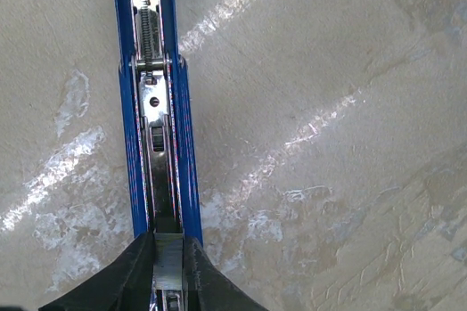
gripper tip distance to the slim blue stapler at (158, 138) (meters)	0.044
